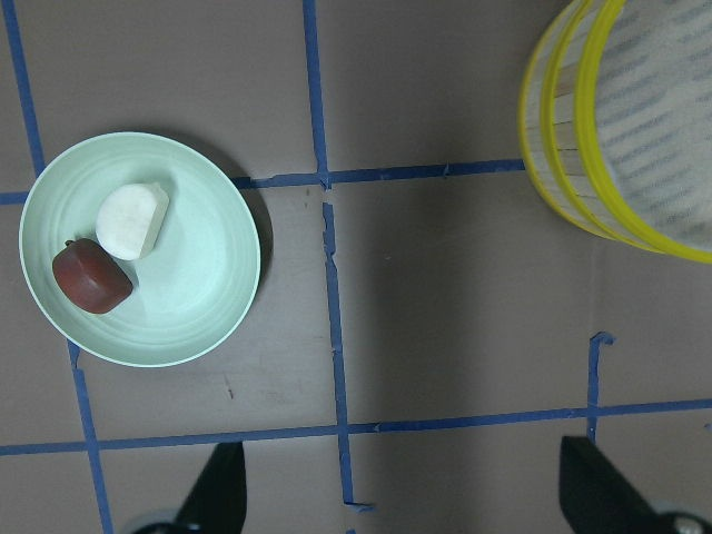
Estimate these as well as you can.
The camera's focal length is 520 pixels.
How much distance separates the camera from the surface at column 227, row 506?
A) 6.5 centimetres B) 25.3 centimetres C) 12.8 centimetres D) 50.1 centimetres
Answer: C) 12.8 centimetres
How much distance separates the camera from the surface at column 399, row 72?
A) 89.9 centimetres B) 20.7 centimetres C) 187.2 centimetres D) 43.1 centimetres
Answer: D) 43.1 centimetres
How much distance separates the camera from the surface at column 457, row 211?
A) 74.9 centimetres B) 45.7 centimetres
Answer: B) 45.7 centimetres
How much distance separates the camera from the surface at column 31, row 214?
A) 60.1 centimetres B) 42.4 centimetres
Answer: B) 42.4 centimetres
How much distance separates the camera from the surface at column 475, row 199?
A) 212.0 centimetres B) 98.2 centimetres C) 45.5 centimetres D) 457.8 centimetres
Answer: C) 45.5 centimetres
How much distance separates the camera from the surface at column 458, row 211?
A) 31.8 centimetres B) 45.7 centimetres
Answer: B) 45.7 centimetres
